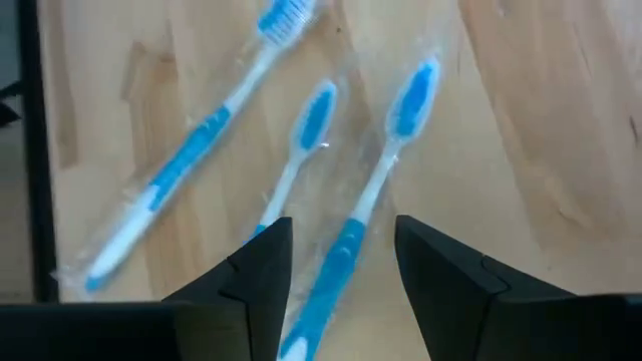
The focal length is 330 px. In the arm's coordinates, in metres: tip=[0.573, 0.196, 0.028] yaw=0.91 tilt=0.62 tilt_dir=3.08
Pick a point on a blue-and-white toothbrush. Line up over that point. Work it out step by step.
Blue-and-white toothbrush: at (306, 136)
Going straight down, the gripper lands at: (363, 232)
Gap right in the image ≈ -0.022 m
Gap up in the image ≈ 0.038 m
Image right, in the arm's axes = (cos(yaw), sin(yaw)) = (cos(0.91), sin(0.91)) = (0.614, 0.790)
Image up, in the arm's axes = (-sin(yaw), cos(yaw)) = (-0.790, 0.614)
Move = gap right × image right + gap up × image up = -0.022 × (0.614, 0.790) + 0.038 × (-0.790, 0.614) = (-0.044, 0.006) m
Goal = tip + move = (0.573, 0.196) + (-0.044, 0.006) = (0.529, 0.202) m
Length of the move = √((-0.044)² + 0.006²) = 0.044 m
Lined up to begin with (within 0.02 m)? 0.044 ≥ 0.02, so no
